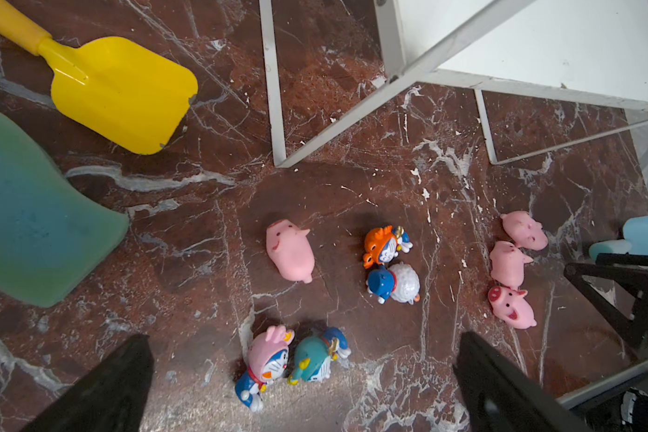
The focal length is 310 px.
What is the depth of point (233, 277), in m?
0.242
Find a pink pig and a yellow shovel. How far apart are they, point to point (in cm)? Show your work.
Pink pig: pixel (288, 245), depth: about 23.9 cm
Yellow shovel: pixel (120, 89), depth: about 22.9 cm
Difference in the image plane: about 16.3 cm
Depth difference = 23.9 - 22.9 = 1.0 cm
Distance = sqrt(difference in the image plane^2 + depth difference^2) = sqrt(16.3^2 + 1.0^2) = 16.3 cm
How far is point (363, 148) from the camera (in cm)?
31.8
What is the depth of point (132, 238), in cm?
22.0
